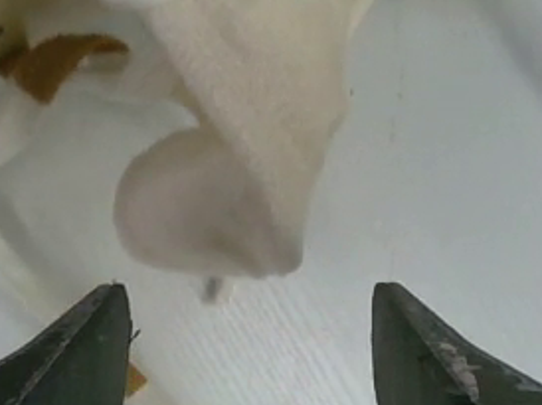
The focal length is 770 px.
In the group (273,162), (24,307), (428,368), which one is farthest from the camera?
(24,307)

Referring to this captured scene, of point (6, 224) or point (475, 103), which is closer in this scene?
point (6, 224)

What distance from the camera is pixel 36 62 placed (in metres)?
0.193

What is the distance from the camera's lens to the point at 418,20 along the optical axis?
1.067ft

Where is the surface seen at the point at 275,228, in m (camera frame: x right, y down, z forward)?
(0.001, 0.005, 0.149)

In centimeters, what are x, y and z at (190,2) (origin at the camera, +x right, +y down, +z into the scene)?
(-1.5, -3.8, 14.5)

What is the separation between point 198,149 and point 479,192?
19.4 centimetres

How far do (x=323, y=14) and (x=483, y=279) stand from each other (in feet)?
0.625

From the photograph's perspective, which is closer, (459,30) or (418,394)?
(418,394)

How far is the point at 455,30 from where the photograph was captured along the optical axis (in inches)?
12.98

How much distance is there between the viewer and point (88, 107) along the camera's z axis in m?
0.280

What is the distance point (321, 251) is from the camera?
29.8cm

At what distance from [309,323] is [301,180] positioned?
151 mm

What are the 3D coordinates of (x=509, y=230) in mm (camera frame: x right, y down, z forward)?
(99, 11, 323)

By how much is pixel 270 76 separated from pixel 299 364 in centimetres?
16.5

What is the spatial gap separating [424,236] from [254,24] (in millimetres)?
183

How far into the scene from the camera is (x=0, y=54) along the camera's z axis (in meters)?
0.197

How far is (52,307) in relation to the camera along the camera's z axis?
26.6 centimetres

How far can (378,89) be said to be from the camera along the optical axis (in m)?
0.315

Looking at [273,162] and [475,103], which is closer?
[273,162]

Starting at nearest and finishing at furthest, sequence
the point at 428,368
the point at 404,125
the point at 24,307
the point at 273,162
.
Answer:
the point at 428,368 → the point at 273,162 → the point at 24,307 → the point at 404,125

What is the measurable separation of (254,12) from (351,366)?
18.1cm

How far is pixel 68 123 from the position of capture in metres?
0.277
